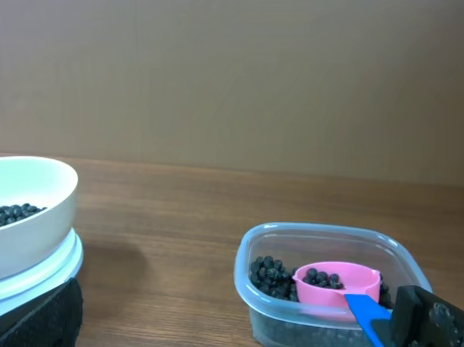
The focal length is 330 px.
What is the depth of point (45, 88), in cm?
59.6
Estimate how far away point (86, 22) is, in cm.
54.4
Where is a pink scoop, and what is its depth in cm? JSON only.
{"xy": [359, 277], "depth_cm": 31.4}
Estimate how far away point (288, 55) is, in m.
0.544
